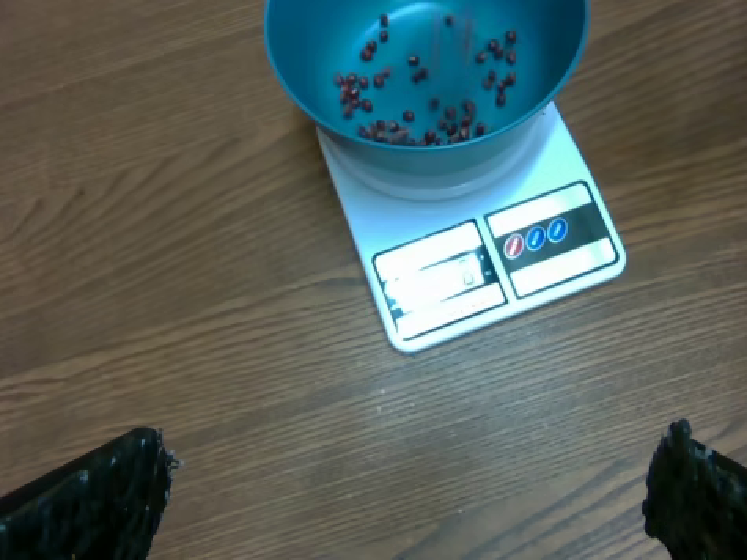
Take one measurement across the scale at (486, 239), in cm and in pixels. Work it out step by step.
True size ≈ 15.0 cm
Opposite edges: (356, 245), (584, 164)
Size in the image = √((584 − 356)² + (245 − 164)²) = 242 px
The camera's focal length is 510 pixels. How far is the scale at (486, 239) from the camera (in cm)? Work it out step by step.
Distance = focal length × true size / size in the image = 510 × 15.0 / 242 = 31.6 cm
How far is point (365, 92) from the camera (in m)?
0.319
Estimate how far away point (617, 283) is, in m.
0.318
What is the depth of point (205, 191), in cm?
35.2
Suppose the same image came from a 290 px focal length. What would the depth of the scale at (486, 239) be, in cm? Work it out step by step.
Distance = focal length × true size / size in the image = 290 × 15.0 / 242 = 18.0 cm
